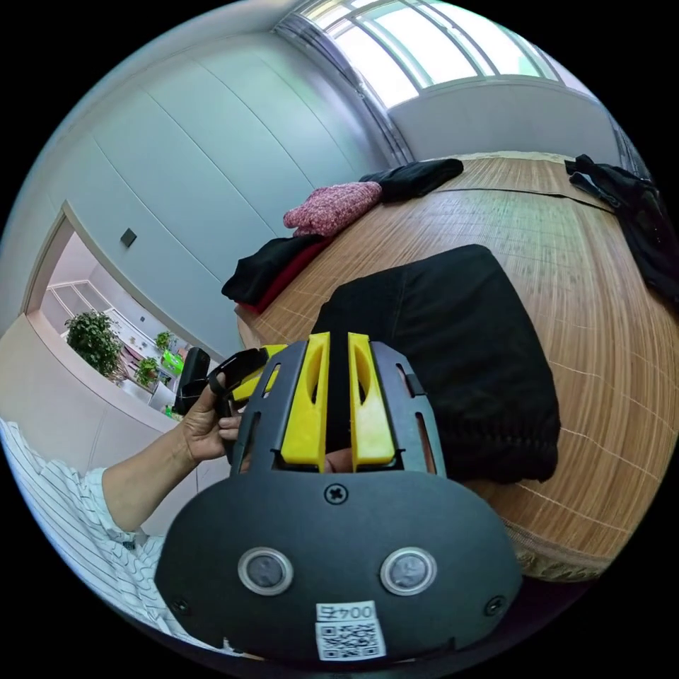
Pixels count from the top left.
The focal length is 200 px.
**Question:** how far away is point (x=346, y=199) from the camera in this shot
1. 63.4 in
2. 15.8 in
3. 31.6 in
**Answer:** 3.

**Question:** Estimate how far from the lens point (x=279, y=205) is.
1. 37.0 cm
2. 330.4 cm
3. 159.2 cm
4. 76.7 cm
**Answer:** 3.

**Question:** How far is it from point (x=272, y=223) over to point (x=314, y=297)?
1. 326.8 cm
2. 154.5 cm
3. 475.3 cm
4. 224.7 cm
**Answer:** 2.

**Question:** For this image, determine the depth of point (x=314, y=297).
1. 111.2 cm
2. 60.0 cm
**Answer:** 2.

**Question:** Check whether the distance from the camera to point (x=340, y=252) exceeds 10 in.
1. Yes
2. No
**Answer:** 1.

